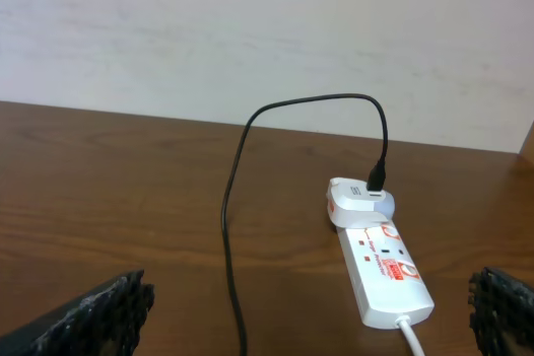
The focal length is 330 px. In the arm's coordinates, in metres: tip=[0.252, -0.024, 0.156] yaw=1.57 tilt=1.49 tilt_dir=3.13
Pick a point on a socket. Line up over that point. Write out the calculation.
Socket: at (388, 269)
Where the gripper would land: below the picture
Offset right in the picture ≈ 0.094 m
Offset up in the picture ≈ 0.158 m
Picture right, in the arm's axes = (cos(yaw), sin(yaw)) = (cos(1.57), sin(1.57)) = (0.001, 1.000)
Picture up, in the arm's axes = (-sin(yaw), cos(yaw)) = (-1.000, 0.001)
Move = offset right · picture right + offset up · picture up = 0.094 · (0.001, 1.000) + 0.158 · (-1.000, 0.001) = (-0.158, 0.094) m
Goal = tip + move = (0.252, -0.024) + (-0.158, 0.094) = (0.094, 0.070) m
Distance to move = √((-0.158)² + 0.094²) = 0.184 m
Lined up already (within 0.02 m)? 0.184 ≥ 0.02, so no
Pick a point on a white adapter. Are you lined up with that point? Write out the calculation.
White adapter: at (358, 199)
Where the gripper would land: below the picture
Offset right in the picture ≈ 0.068 m
Offset up in the picture ≈ 0.219 m
Picture right, in the arm's axes = (cos(yaw), sin(yaw)) = (cos(1.57), sin(1.57)) = (0.001, 1.000)
Picture up, in the arm's axes = (-sin(yaw), cos(yaw)) = (-1.000, 0.001)
Move = offset right · picture right + offset up · picture up = 0.068 · (0.001, 1.000) + 0.219 · (-1.000, 0.001) = (-0.219, 0.068) m
Goal = tip + move = (0.252, -0.024) + (-0.219, 0.068) = (0.033, 0.044) m
Distance to move = √((-0.219)² + 0.068²) = 0.229 m
Lined up (within 0.02 m)? 0.229 ≥ 0.02, so no
